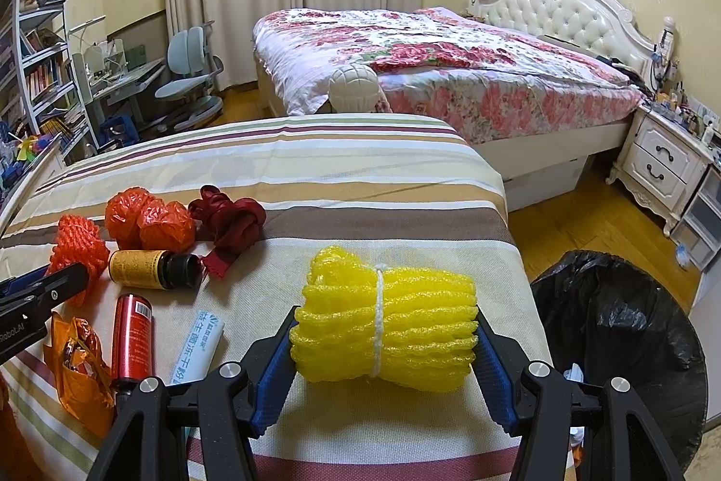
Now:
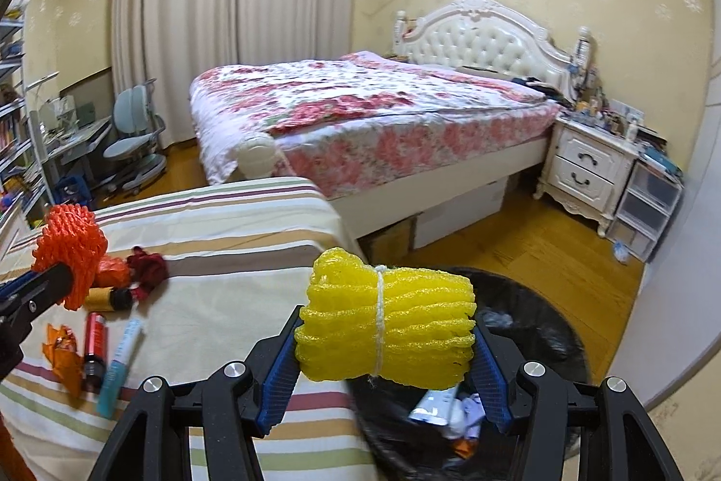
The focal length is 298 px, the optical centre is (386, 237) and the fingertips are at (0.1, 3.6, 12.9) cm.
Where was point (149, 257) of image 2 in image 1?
[233, 204]
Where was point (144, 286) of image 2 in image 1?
[222, 252]
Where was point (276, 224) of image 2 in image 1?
[427, 173]
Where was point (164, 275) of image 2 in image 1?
[259, 235]
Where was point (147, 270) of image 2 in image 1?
[232, 228]
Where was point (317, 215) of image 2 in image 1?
[479, 168]
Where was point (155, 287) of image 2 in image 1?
[243, 253]
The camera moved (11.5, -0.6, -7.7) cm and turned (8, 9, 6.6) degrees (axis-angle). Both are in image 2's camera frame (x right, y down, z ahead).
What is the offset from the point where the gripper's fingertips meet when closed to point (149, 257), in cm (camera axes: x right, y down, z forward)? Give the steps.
In image 1: (233, 204)
Lens distortion: too large to triangulate
Depth by eye ≈ 21.1 cm
Right of the camera ≈ -22.0 cm
Down from the camera ≈ 1.8 cm
From the fingertips = (right, down, depth) − fingertips = (-22.0, 1.8, 21.1) − (0.1, 3.6, 12.9) = (-22.1, -1.8, 8.2) cm
Between the fingers? no
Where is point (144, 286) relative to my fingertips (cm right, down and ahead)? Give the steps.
In image 1: (222, 252)
Lens distortion: too large to triangulate
Depth by eye ≈ 20.9 cm
Right of the camera ≈ -22.8 cm
Down from the camera ≈ 4.6 cm
From the fingertips = (right, down, depth) − fingertips = (-22.8, 4.6, 20.9) − (0.1, 3.6, 12.9) = (-22.9, 1.0, 8.0) cm
Between the fingers? no
